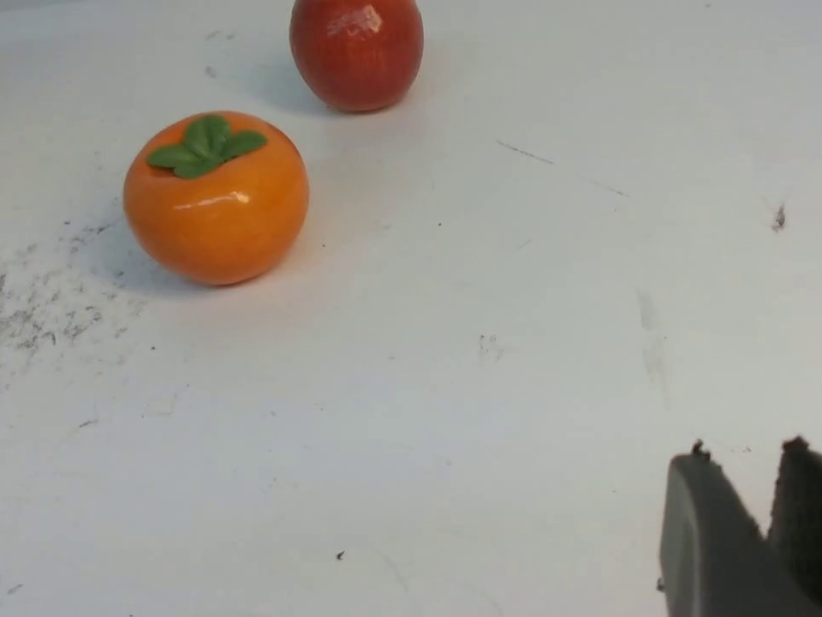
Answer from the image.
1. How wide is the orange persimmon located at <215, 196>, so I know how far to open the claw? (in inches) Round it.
3 inches.
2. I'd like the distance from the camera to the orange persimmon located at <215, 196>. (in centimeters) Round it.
33 centimeters.
